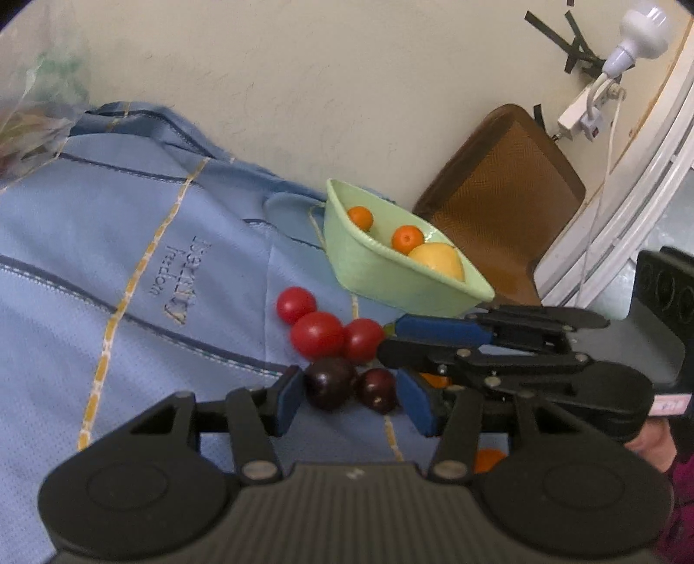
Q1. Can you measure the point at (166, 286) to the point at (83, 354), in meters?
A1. Approximately 0.068 meters

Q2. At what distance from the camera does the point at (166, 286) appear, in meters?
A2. Approximately 0.163 meters

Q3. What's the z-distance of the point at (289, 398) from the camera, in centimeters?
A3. Approximately 11.4 centimeters

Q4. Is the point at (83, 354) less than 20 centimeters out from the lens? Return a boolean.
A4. True

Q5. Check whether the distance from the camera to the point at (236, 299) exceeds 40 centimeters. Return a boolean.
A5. False

